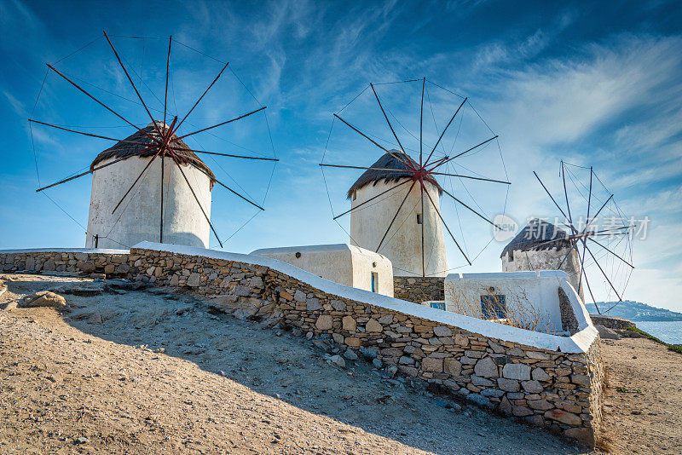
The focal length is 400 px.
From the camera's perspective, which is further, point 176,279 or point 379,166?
point 379,166

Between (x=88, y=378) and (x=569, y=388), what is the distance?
5.18 m

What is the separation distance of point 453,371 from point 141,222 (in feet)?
36.0

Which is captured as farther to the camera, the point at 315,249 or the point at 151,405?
the point at 315,249

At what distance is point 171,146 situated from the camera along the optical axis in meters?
13.4

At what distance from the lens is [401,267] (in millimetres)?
16109

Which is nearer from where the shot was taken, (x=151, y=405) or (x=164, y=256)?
(x=151, y=405)

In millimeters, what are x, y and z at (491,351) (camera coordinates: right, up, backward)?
(1933, -1594, -5164)

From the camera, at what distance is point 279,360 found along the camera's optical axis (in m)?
5.21

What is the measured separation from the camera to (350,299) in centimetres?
599

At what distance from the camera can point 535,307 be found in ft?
34.4

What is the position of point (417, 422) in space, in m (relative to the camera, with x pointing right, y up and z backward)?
(0.84, -2.14, -4.41)

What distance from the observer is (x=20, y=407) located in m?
3.02

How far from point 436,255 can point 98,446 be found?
1519 cm

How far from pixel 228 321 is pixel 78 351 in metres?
2.40

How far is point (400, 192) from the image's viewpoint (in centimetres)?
1686

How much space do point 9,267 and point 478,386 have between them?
10719mm

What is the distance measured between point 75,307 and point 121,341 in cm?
144

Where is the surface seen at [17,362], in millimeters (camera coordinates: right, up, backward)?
(-2930, -1224, -3641)

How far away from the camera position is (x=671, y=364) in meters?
10.5

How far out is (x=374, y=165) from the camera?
1802 cm

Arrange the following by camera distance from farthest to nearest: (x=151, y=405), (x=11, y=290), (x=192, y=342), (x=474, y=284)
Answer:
(x=474, y=284) → (x=11, y=290) → (x=192, y=342) → (x=151, y=405)

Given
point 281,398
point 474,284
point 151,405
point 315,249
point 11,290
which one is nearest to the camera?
point 151,405
